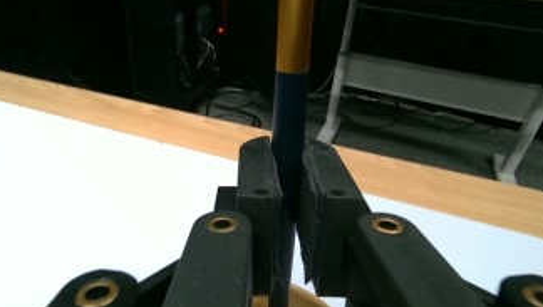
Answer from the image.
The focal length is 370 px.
the stick at (295, 12) ↔ pixel (393, 51) distance - 1.58 metres
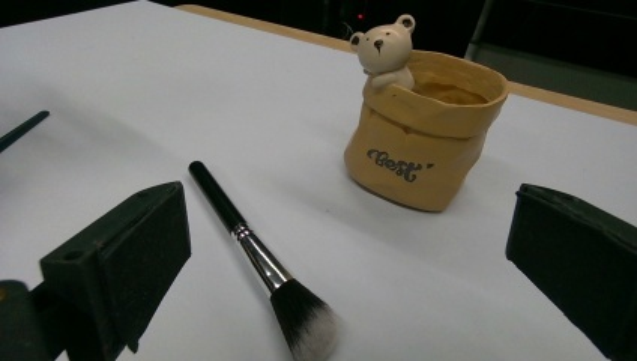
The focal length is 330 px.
the tan bag-shaped pot at (419, 142) ↔ pixel (179, 83) distance - 0.27 metres
